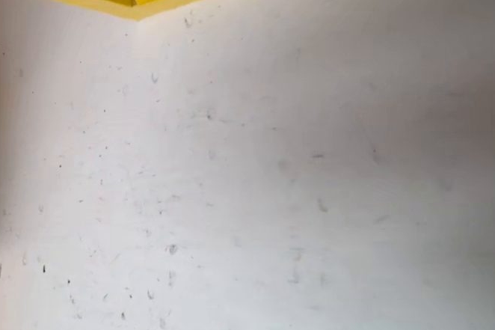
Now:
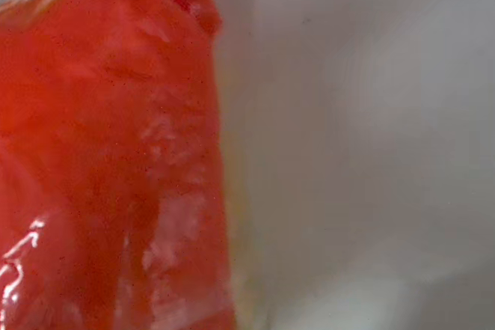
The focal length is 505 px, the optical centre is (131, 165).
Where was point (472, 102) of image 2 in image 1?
out of view
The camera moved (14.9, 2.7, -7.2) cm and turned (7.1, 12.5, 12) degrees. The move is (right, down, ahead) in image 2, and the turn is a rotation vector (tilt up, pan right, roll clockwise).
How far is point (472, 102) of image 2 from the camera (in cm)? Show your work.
In image 1: out of view, so can't triangulate
Depth by eye ≈ 9.6 cm
